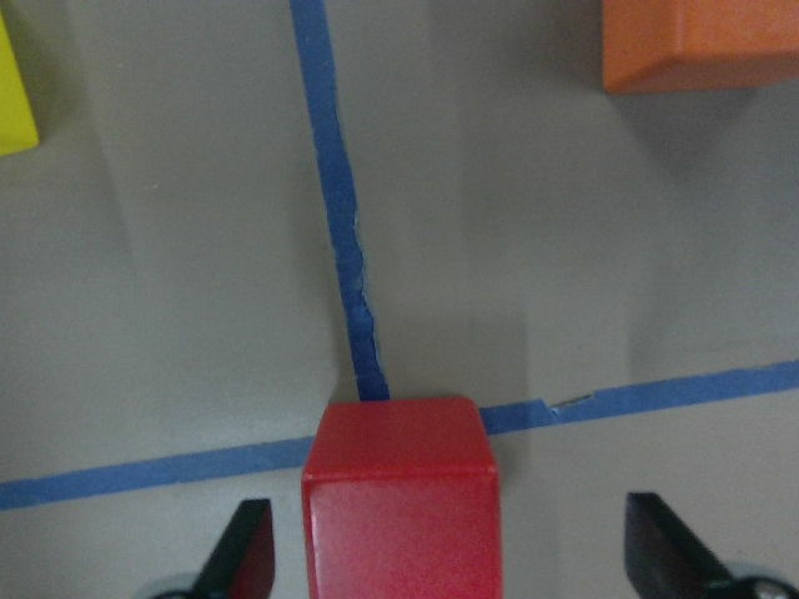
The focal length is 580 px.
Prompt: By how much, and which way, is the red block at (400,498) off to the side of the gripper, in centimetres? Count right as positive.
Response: -1.2

